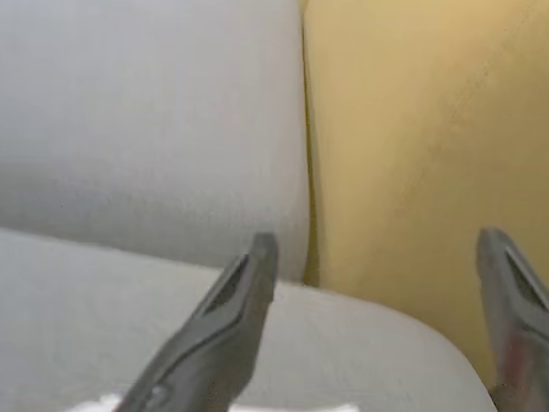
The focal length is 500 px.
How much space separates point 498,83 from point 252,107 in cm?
36.1

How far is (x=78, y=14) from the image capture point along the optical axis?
709mm

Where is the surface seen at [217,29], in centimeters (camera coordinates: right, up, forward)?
(-9.2, 29.3, 85.2)

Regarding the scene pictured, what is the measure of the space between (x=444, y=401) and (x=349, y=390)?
0.284 ft

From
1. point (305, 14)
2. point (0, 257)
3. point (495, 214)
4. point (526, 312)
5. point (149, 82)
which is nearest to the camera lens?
point (526, 312)

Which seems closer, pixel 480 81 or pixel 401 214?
pixel 480 81

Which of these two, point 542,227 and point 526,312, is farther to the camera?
point 542,227

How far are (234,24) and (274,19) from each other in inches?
6.78

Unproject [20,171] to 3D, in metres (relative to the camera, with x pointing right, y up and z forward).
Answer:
(-0.225, 0.031, 0.492)

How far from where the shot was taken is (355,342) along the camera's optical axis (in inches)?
15.46

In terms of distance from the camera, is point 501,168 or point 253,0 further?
point 253,0

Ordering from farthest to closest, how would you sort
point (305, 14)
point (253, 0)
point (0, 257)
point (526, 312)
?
point (305, 14), point (253, 0), point (0, 257), point (526, 312)

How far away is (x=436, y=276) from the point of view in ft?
1.681

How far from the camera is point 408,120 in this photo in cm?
48.1

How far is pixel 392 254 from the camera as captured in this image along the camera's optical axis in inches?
20.29

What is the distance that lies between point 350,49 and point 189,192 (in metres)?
0.381

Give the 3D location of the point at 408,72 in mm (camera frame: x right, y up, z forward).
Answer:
(141, 142, 507)

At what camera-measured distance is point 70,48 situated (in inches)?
24.78

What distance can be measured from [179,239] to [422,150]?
10.03 inches

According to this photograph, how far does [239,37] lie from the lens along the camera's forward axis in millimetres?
868

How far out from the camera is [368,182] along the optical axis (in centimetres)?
53.7

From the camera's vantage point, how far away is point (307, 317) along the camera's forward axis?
15.84 inches

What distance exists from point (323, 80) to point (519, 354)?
0.829 meters
